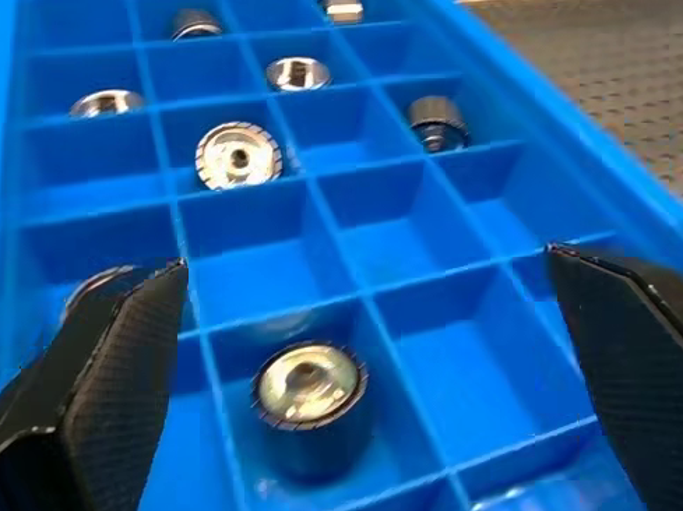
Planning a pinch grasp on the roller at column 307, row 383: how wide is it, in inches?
That'd be about 1.3 in.

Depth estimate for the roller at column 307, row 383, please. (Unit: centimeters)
I'd estimate 16.1 cm.

